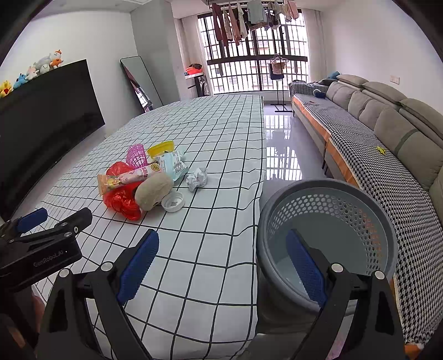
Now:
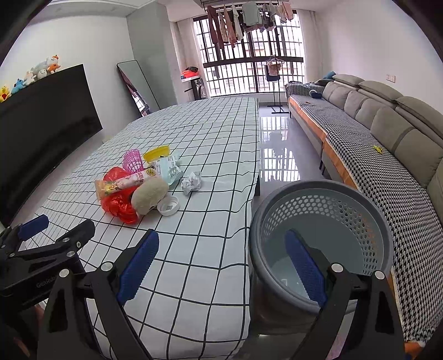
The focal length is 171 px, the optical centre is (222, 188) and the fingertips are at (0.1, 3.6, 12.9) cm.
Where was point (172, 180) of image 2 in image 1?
[176, 176]
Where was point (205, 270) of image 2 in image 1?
[211, 268]
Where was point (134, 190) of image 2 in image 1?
[138, 185]
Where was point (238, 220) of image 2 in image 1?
[245, 218]
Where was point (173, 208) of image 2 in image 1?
[177, 204]
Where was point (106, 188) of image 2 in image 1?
[108, 183]
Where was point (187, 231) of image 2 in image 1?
[193, 228]
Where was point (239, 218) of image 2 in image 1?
[246, 215]
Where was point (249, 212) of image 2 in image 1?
[257, 210]
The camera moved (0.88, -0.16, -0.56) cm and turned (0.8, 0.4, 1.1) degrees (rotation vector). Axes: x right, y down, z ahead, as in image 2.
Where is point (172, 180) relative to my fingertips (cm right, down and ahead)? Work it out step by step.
Same point in image 1: (176, 176)
Lens distortion: small
Without the rotation = (176, 176) rotated by (-0.8, -0.4, -1.1) degrees = (175, 179)
Disparity in x = 175 - 172 = 3 px, too small to triangulate
Depth by eye ~ 33.1 cm
Right of the camera ~ -10.1 cm
Down from the camera ~ -1.6 cm
Offset = (right, down, depth) - fingertips = (-10.1, -1.6, 33.1) - (0.1, 3.6, 12.9) = (-10.2, -5.2, 20.2) cm
Between the fingers? no
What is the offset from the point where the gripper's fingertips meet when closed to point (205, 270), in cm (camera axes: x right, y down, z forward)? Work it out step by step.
Same point in image 1: (211, 268)
Lens distortion: small
Without the rotation = (211, 268) rotated by (-0.8, -0.4, -1.1) degrees = (211, 271)
Disparity in x = 211 - 205 = 6 px, too small to triangulate
Depth by eye ~ 19.3 cm
Right of the camera ~ -2.1 cm
Down from the camera ~ 10.0 cm
Offset = (right, down, depth) - fingertips = (-2.1, 10.0, 19.3) - (0.1, 3.6, 12.9) = (-2.2, 6.4, 6.4) cm
Between the fingers? no
